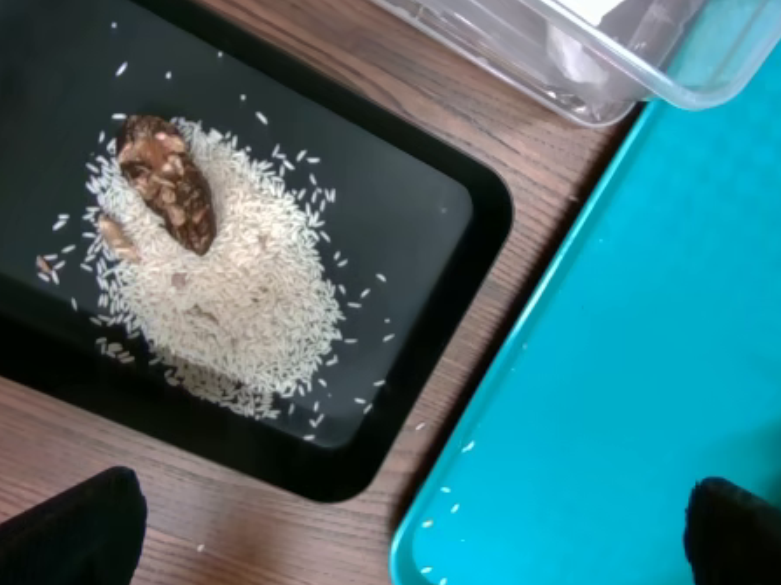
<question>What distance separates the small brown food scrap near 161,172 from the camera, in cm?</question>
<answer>around 25.6 centimetres</answer>
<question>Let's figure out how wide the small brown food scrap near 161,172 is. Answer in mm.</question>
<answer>around 27 millimetres</answer>
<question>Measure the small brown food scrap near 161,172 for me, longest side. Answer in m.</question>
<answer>around 0.070 metres</answer>
